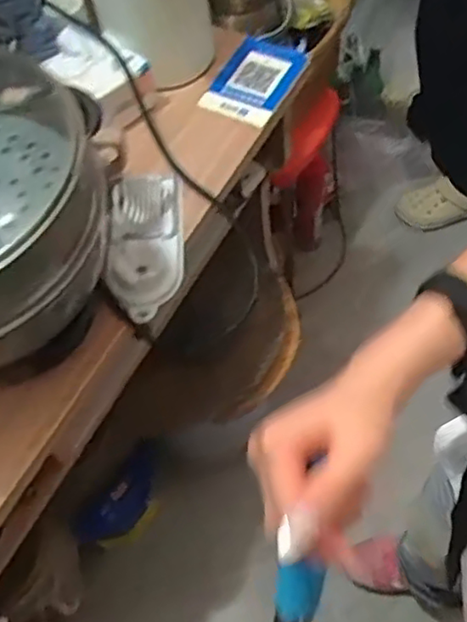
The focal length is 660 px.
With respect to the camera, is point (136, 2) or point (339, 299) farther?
point (339, 299)

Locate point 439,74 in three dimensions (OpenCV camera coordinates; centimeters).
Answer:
(42.4, -48.6, 130.8)

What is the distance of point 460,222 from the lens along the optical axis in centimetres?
162.8

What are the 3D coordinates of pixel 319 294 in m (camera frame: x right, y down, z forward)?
(0.211, -0.040, 1.566)

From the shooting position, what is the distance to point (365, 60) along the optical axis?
5.158 ft

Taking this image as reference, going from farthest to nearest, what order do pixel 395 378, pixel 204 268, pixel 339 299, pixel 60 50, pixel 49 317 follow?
pixel 339 299, pixel 204 268, pixel 60 50, pixel 49 317, pixel 395 378

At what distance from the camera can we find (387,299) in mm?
1600

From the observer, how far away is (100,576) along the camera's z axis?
1.27 meters

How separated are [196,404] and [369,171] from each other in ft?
2.79

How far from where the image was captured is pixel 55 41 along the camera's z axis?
77.7 centimetres

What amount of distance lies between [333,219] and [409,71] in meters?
0.46

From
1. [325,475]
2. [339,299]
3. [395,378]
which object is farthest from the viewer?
[339,299]

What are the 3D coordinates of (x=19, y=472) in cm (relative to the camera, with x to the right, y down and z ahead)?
(-20.2, 15.4, 64.9)

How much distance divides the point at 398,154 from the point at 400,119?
0.11 metres

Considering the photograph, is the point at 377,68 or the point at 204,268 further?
the point at 377,68

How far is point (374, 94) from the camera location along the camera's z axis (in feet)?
5.31

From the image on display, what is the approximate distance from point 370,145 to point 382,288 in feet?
1.16

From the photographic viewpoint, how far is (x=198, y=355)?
102.1cm

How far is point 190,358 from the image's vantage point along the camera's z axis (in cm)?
101.6

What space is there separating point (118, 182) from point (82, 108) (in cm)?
12.5

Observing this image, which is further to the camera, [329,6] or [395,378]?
[329,6]

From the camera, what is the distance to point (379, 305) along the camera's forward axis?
1592 mm

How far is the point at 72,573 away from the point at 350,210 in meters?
1.00
